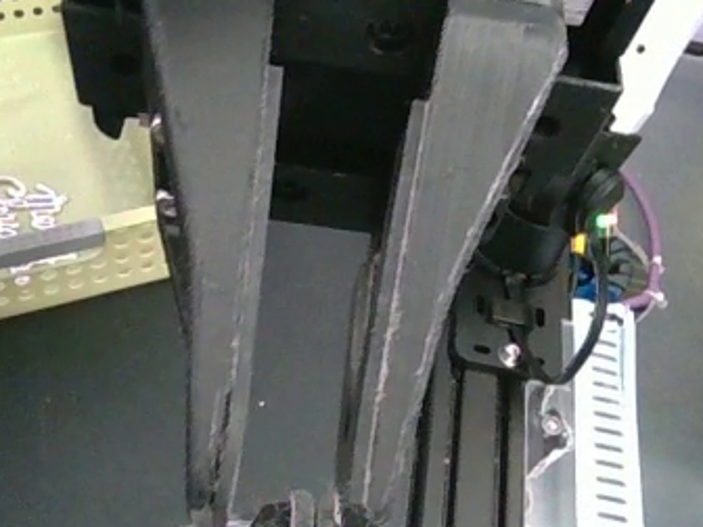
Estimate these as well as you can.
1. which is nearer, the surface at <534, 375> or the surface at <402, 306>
The surface at <402, 306> is closer.
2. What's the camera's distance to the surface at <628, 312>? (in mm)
Looks like 573 mm.
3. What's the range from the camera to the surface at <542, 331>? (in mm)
Close to 540 mm.
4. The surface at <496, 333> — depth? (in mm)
About 534 mm from the camera.
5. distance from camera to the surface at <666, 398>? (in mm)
540 mm or so.
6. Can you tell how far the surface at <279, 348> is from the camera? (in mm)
That's 511 mm.
